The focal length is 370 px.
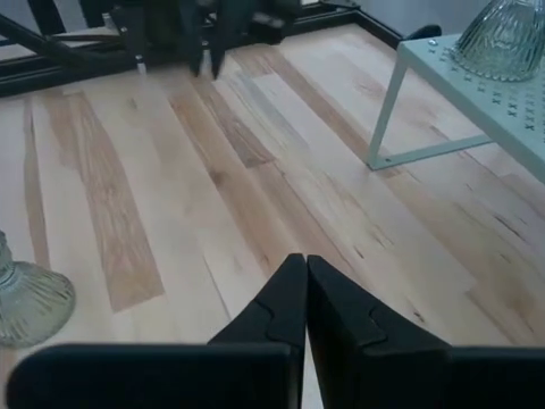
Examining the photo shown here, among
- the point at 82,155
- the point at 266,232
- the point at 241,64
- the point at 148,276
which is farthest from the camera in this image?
the point at 241,64

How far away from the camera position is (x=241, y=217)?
1.260ft

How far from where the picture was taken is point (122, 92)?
537 mm

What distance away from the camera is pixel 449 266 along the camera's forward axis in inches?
13.78

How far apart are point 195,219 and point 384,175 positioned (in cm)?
22.1

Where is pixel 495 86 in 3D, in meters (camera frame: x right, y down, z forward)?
(0.168, -0.089, 0.277)

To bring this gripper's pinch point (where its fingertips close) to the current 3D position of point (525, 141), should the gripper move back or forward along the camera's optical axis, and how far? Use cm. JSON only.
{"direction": "forward", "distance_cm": 12.5}

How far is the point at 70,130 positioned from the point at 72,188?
11.0cm

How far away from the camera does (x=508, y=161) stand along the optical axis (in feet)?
1.484

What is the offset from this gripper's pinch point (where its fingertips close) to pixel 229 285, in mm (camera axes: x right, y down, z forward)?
(-49, 54, 223)

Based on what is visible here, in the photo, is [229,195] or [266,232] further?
[229,195]

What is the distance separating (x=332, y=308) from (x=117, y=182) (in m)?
0.392

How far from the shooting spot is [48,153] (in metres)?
0.444

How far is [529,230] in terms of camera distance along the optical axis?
38.2cm

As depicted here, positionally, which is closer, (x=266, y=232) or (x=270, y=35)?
(x=266, y=232)

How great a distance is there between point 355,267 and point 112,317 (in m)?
0.219

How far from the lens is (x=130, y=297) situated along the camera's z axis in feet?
1.056

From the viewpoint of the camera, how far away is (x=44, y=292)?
0.965ft

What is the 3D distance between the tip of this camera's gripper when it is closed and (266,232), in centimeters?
26.4

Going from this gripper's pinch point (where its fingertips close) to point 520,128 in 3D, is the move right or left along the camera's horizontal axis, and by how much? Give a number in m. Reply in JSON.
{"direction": "right", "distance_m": 0.153}

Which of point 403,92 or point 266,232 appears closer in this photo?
point 266,232

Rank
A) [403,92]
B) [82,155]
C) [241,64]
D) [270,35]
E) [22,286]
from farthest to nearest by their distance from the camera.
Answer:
[241,64]
[403,92]
[82,155]
[270,35]
[22,286]

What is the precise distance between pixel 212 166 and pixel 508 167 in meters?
0.356

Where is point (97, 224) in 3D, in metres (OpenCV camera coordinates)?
(-0.178, 0.020, 0.374)

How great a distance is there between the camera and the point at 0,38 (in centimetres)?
60.7

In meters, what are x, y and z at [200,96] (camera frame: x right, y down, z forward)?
(-0.104, -0.157, 0.535)

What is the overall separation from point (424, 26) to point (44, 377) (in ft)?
2.364
